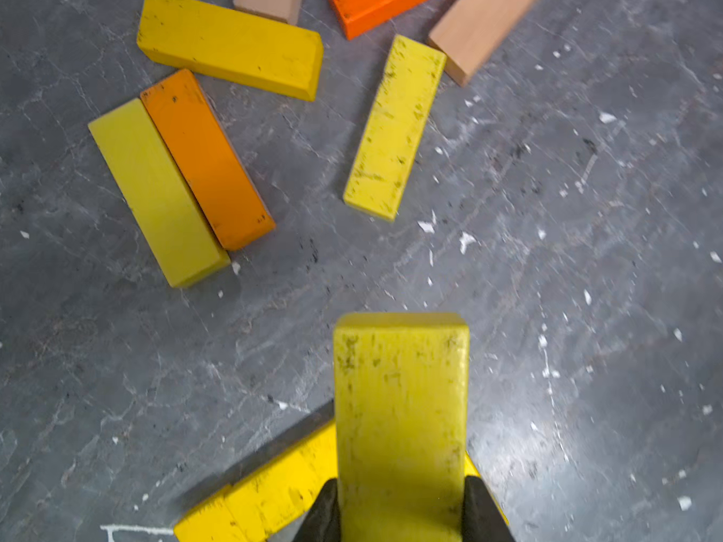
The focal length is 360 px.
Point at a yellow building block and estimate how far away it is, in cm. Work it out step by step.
Location: (232, 45)
Endpoints: (140, 21), (320, 67)
Span in pixels = sqrt((320 - 140)^2 + (67 - 21)^2) = 186 px
True span ≈ 9.3 cm
Distance from the camera = focal length * true span / span in pixels = 360 * 9.3 / 186 = 18.0 cm
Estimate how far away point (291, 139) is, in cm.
20.3
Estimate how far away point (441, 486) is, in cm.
7.7
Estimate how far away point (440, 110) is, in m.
0.208
